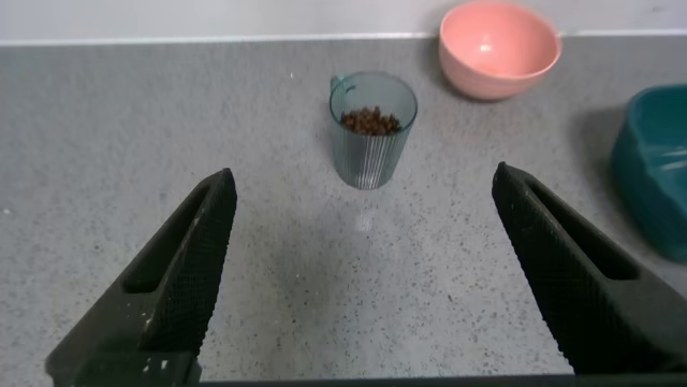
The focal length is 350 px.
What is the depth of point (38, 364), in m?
0.315
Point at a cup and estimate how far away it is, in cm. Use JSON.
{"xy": [366, 154], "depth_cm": 33.8}
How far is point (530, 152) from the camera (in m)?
0.432
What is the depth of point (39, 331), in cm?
33.0
